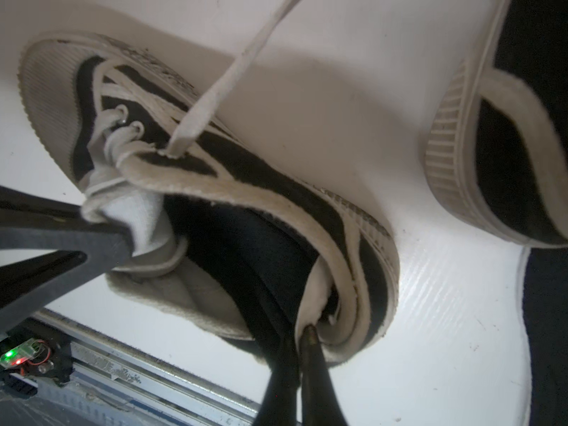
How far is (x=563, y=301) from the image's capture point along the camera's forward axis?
0.13 metres

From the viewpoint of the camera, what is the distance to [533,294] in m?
0.14

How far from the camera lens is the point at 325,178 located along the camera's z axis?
150 millimetres

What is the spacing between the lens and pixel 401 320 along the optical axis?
6.54 inches

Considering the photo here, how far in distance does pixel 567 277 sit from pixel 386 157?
0.12 m

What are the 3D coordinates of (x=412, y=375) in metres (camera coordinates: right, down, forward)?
(0.097, 0.114, 0.177)

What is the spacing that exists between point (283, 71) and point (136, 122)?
0.08 metres

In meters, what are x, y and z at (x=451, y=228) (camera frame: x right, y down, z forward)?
(0.101, 0.008, 0.141)

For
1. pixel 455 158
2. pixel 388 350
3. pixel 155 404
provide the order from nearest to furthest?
pixel 455 158 < pixel 388 350 < pixel 155 404

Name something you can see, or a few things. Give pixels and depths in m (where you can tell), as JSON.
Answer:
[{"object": "shoe", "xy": [262, 173]}, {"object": "tongue", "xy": [143, 218], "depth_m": 0.108}, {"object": "insole", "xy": [254, 258]}]

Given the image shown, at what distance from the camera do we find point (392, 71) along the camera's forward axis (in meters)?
0.12

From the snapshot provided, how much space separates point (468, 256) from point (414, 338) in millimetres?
67

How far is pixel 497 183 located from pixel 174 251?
0.482 ft

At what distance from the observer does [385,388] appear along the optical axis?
7.33 inches

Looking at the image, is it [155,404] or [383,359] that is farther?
[155,404]

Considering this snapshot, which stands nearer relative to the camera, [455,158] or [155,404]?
[455,158]

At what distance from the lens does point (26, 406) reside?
0.31 m

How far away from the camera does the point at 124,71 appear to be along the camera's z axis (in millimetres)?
123
